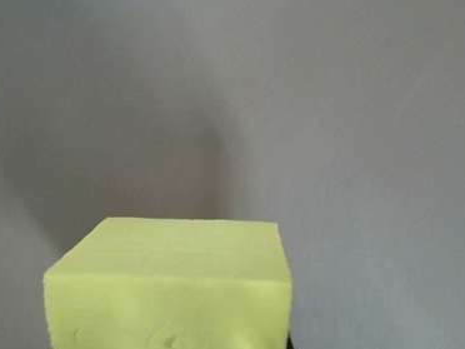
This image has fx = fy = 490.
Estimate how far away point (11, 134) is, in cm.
20.7
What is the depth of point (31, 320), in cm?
22.3
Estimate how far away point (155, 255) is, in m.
0.134
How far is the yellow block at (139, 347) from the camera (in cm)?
12.5
